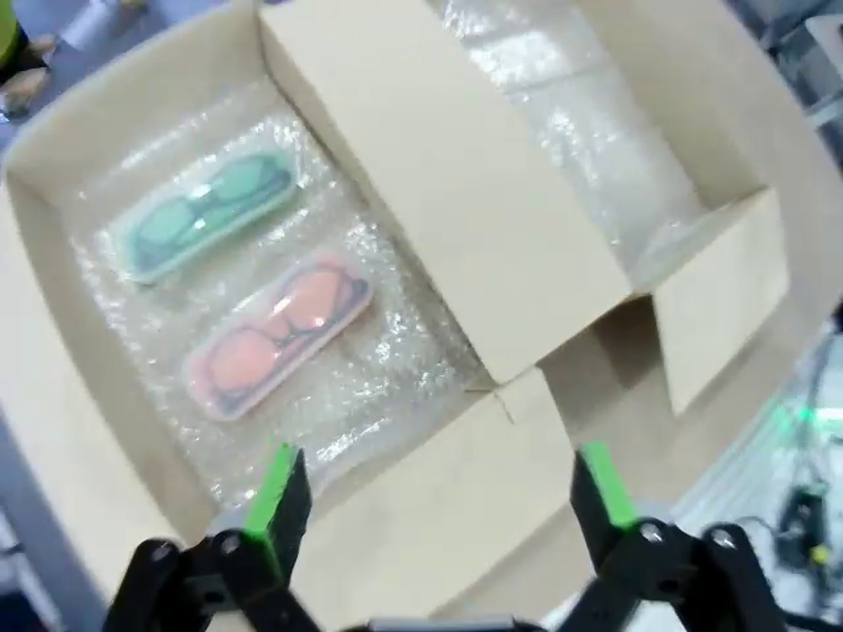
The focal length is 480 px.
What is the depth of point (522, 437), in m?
0.322
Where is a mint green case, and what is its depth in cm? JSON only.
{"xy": [167, 233], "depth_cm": 36.8}
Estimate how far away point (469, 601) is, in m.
0.367
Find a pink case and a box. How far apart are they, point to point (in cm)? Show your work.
Pink case: pixel (287, 319), depth ≈ 37.8 cm
Box: pixel (490, 474), depth ≈ 31.5 cm
Gap across the image ≈ 18.9 cm
Depth gap = 37.8 - 31.5 = 6.3 cm
Distance = sqrt(gap across the image^2 + depth gap^2) = sqrt(18.9^2 + 6.3^2) = 19.9 cm
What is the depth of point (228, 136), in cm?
39.4
